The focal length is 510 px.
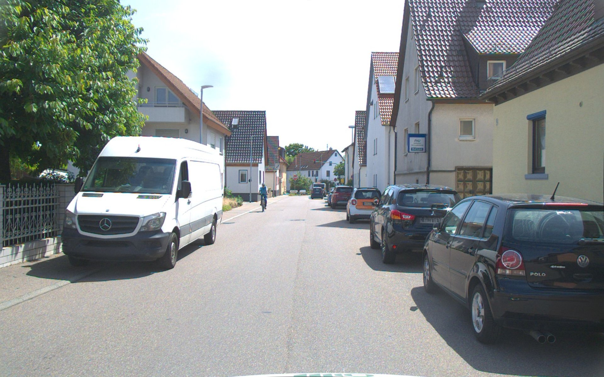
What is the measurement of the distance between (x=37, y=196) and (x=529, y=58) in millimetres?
12418

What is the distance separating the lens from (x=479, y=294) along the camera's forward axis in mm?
5251

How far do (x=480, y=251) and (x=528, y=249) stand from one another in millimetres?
675

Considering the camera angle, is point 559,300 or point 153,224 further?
point 153,224

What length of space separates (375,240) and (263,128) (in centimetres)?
4435

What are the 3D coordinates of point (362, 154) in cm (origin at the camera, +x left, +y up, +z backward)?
(-582, 314, -5303)

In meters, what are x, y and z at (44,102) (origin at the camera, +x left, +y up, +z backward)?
(4.67, 1.40, -9.02)

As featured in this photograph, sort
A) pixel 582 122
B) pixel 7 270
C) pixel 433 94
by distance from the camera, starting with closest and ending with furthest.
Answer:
pixel 7 270
pixel 582 122
pixel 433 94

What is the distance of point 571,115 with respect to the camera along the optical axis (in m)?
10.2

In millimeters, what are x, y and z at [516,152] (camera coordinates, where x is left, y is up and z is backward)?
(-5318, 791, -12894)

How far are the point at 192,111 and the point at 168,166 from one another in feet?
73.0

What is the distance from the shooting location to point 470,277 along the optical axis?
557 centimetres

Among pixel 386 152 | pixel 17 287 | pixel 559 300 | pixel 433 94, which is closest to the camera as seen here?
pixel 559 300

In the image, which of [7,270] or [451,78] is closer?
[7,270]

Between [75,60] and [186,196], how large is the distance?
3110 millimetres

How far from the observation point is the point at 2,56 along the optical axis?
25.5ft

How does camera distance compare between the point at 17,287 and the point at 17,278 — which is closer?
the point at 17,287

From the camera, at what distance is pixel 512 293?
187 inches

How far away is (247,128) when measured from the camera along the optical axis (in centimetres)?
5597

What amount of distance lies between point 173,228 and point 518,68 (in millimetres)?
9756

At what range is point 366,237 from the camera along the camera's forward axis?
16.0 metres

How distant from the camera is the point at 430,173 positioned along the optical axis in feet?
71.1

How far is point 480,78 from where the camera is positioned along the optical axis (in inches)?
851
